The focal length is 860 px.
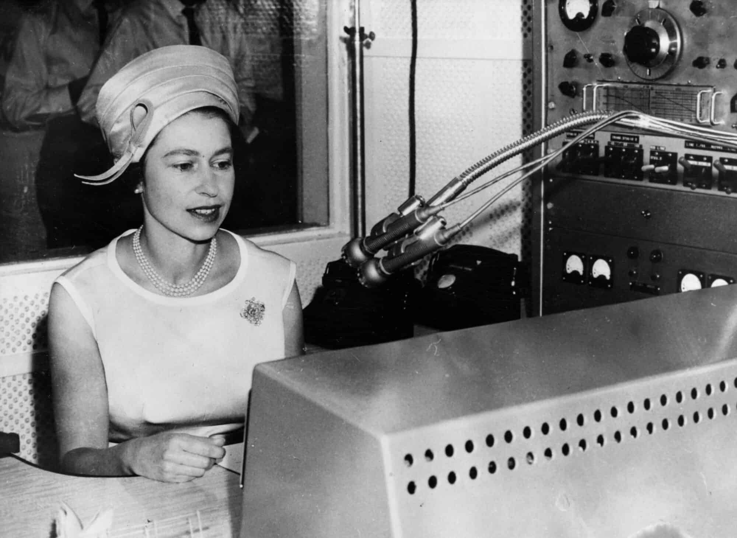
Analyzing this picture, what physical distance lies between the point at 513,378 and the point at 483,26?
1.88 m

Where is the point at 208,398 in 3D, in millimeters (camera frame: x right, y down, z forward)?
(-344, 278, 1861)

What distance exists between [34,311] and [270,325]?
0.91m

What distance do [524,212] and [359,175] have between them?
70cm

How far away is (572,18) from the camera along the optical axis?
2.03 meters

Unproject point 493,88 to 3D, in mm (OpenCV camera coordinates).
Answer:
(364, -523, 2506)

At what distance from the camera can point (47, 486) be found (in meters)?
1.26

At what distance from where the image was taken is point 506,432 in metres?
0.75

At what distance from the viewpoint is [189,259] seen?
1884mm

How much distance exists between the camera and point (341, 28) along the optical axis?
2904mm

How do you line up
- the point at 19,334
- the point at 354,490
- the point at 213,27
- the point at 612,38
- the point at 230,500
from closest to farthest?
1. the point at 354,490
2. the point at 230,500
3. the point at 612,38
4. the point at 19,334
5. the point at 213,27

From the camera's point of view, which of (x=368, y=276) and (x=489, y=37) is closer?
(x=368, y=276)

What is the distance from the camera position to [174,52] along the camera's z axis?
1.76 meters

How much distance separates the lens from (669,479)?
2.76 ft

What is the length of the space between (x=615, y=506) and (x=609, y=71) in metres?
1.39

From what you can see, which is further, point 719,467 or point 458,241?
point 458,241

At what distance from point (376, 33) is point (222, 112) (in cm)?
116

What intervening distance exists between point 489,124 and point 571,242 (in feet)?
1.82

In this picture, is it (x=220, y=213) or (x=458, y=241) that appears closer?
(x=220, y=213)

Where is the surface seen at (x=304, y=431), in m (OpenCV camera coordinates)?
(-0.06, 0.15, 0.79)

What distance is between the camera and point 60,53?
288 centimetres

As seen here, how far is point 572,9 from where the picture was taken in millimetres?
2027

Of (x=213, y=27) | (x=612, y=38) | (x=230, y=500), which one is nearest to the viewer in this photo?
(x=230, y=500)
